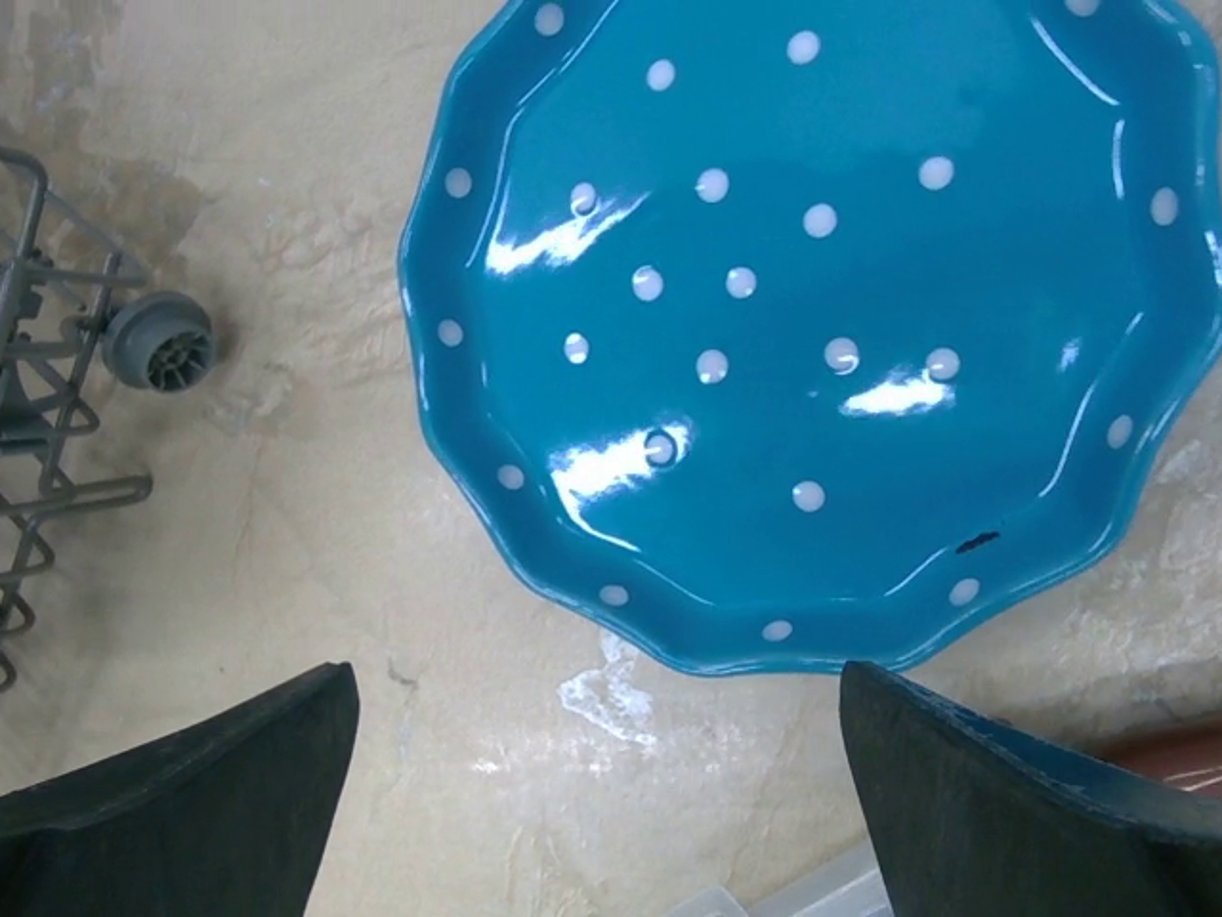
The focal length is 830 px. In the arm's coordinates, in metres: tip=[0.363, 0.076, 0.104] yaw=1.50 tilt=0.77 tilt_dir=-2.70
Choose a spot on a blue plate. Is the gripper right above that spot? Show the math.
Blue plate: pixel (818, 272)
Spot straight below the gripper: (728, 580)
Error right in the image ≈ 0.022 m
Error up in the image ≈ 0.080 m
Image right, in the arm's axes = (cos(yaw), sin(yaw)) = (cos(1.50), sin(1.50)) = (0.071, 0.997)
Image up, in the arm's axes = (-sin(yaw), cos(yaw)) = (-0.997, 0.071)
Move = error right * image right + error up * image up = 0.022 * (0.071, 0.997) + 0.080 * (-0.997, 0.071) = (-0.078, 0.028) m
Goal = tip + move = (0.363, 0.076) + (-0.078, 0.028) = (0.285, 0.104) m
Length of the move = sqrt((-0.078)^2 + 0.028^2) = 0.083 m
Lined up (within 0.02 m)? 0.083 >= 0.02, so no
